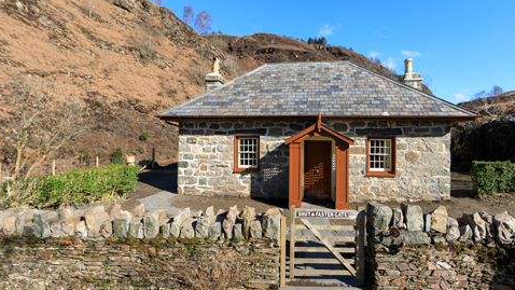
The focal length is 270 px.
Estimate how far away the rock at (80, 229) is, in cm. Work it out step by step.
Edge pixels: (81, 218), (81, 237)
Physical size ≈ 33.6 cm
Apparent size = 237 - 218 = 19 px
Distance from the camera = focal length · physical size / apparent size = 270 · 33.6 / 19 = 477.5 cm
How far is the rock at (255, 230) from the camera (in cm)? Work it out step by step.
Edge pixels: (255, 219), (256, 239)
Physical size ≈ 34.6 cm
Apparent size = √((256 - 255)² + (239 - 219)²) = 20 px
Distance from the camera = focal length · physical size / apparent size = 270 · 34.6 / 20 = 467.1 cm
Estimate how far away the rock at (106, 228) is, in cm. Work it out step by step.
Edge pixels: (106, 220), (106, 238)
Physical size ≈ 32.8 cm
Apparent size = 238 - 220 = 18 px
Distance from the camera = focal length · physical size / apparent size = 270 · 32.8 / 18 = 492.0 cm
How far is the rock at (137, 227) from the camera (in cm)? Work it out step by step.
Edge pixels: (136, 217), (136, 238)
Physical size ≈ 38.6 cm
Apparent size = 238 - 217 = 21 px
Distance from the camera = focal length · physical size / apparent size = 270 · 38.6 / 21 = 496.3 cm
